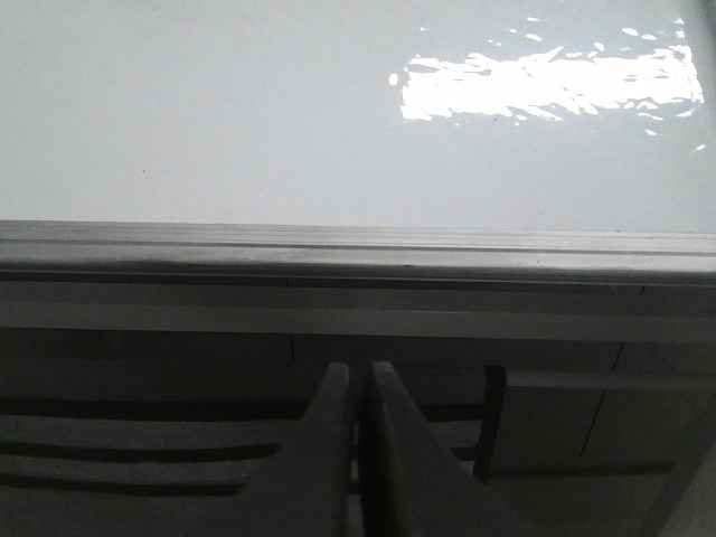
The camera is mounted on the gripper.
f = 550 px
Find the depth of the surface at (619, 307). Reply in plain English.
The surface at (619, 307) has a depth from the camera of 248 millimetres.
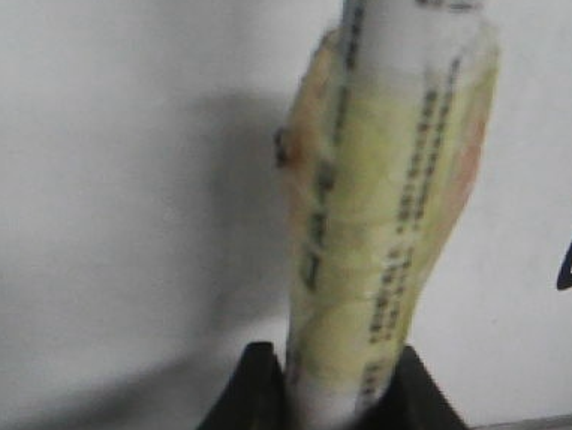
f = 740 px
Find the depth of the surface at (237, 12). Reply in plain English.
The surface at (237, 12) has a depth from the camera of 122 millimetres.
